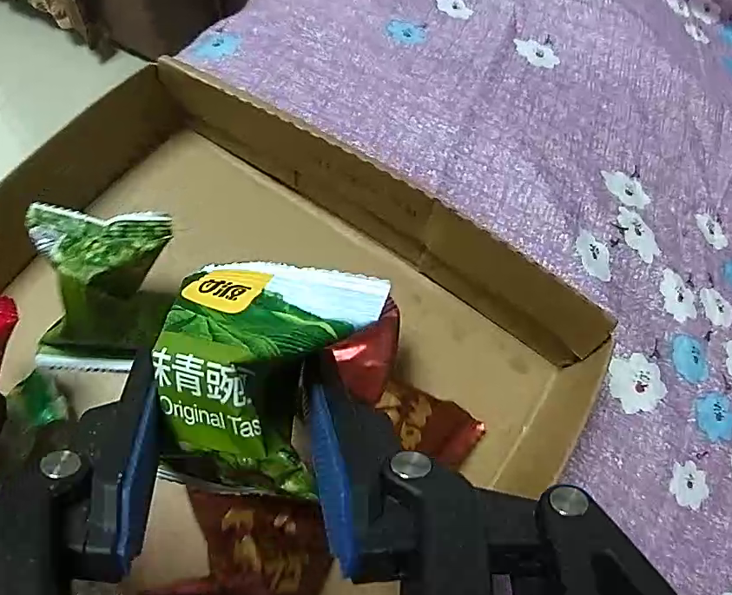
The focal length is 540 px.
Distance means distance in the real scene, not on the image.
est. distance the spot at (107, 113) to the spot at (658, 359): 0.241 metres
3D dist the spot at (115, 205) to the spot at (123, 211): 0.005 metres
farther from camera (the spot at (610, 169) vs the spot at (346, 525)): the spot at (610, 169)
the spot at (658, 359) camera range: 0.192 metres
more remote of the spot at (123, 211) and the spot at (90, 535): the spot at (123, 211)
